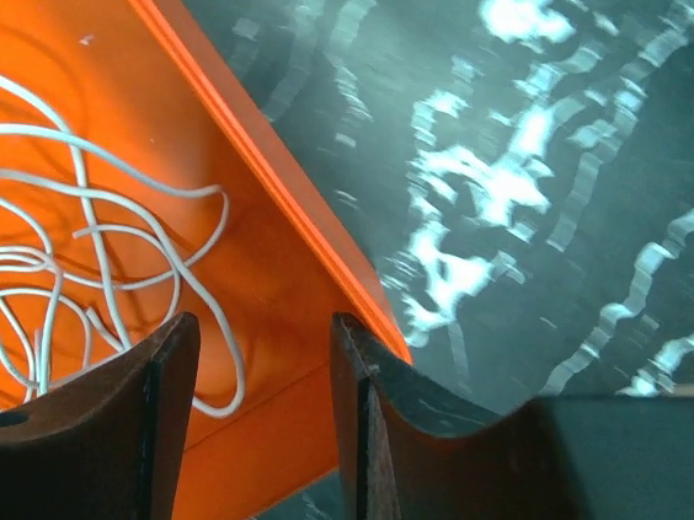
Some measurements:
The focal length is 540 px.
### Which is closer to where the photo was taken from, pixel 282,312 or pixel 364,437?
Pixel 364,437 is closer.

### How far off is pixel 282,312 from pixel 500,330?
That's roughly 3.1 inches.

### Could you estimate how far pixel 405,186 is from the camera?
The depth is 7.0 inches.

